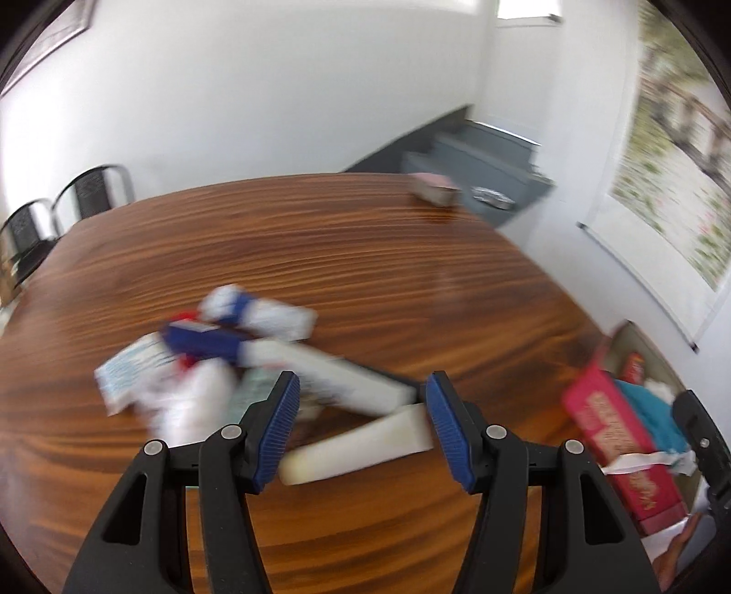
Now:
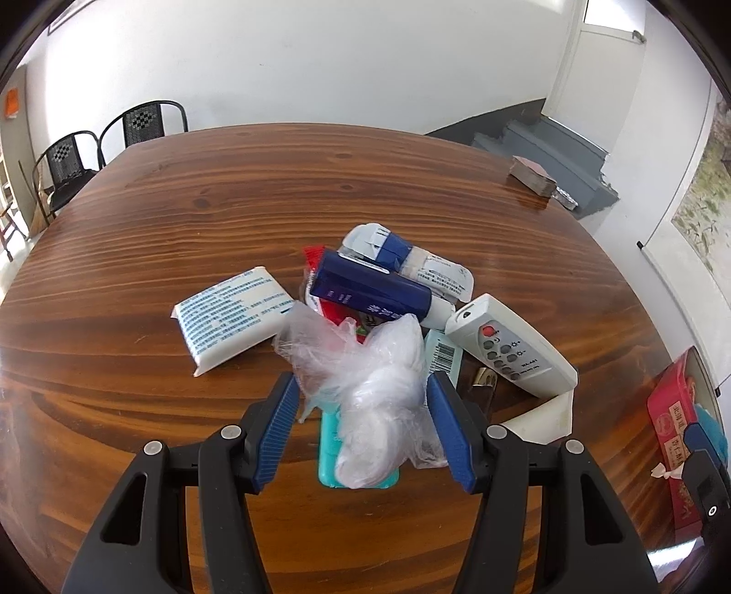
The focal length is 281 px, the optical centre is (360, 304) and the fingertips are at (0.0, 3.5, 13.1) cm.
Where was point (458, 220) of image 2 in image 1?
[336, 257]
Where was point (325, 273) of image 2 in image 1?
[170, 337]
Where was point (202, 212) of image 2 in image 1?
[119, 291]
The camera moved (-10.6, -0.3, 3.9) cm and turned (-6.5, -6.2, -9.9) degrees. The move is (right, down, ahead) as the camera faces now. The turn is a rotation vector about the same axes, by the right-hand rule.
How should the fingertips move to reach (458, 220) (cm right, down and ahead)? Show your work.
In image 1: (336, 257)
Lens distortion: too large to triangulate
Depth by eye ~ 30.9 cm
Right of the camera ~ 11.7 cm
Down from the camera ~ -10.0 cm
From the fingertips = (right, down, depth) - fingertips = (11.7, -10.0, 30.9) - (0.0, 3.5, 13.1) = (11.7, -13.5, 17.8) cm
Between the fingers? no
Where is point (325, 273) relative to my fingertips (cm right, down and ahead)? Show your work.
In image 1: (170, 337)
Lens distortion: too large to triangulate
Depth by eye ~ 14.5 cm
Right of the camera = (x - centre x) * depth / focal length = (325 - 360) * 14.5 / 281 = -1.8 cm
Down from the camera = (y - centre y) * depth / focal length = (273 - 304) * 14.5 / 281 = -1.6 cm
From the fingertips = (right, down, depth) - fingertips = (-1.8, -1.6, 14.5) - (0.0, 3.5, 13.1) = (-1.8, -5.1, 1.4) cm
Between the fingers? no
